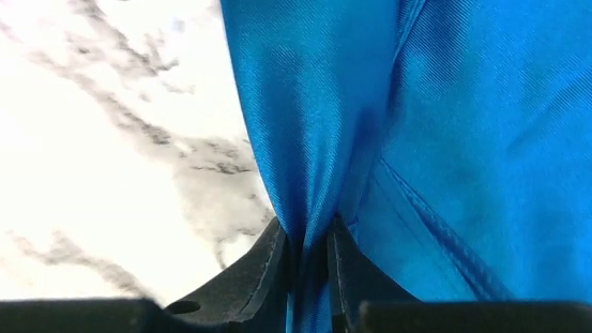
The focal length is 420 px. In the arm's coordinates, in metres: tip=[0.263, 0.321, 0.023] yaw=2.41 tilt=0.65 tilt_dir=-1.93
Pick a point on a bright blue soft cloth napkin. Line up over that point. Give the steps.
Bright blue soft cloth napkin: pixel (451, 73)
Spot straight below the gripper: (317, 217)
Offset right in the picture ≈ 0.045 m
Offset up in the picture ≈ 0.054 m
Picture right, in the arm's axes = (cos(yaw), sin(yaw)) = (cos(2.41), sin(2.41)) = (-0.744, 0.668)
Picture up, in the arm's axes = (-sin(yaw), cos(yaw)) = (-0.668, -0.744)
Move = offset right * picture right + offset up * picture up = 0.045 * (-0.744, 0.668) + 0.054 * (-0.668, -0.744) = (-0.070, -0.010) m
Goal = tip + move = (0.263, 0.321) + (-0.070, -0.010) = (0.193, 0.311) m
Length of the move = sqrt((-0.070)^2 + (-0.010)^2) = 0.071 m
Lined up to begin with (within 0.02 m)? 0.071 >= 0.02, so no
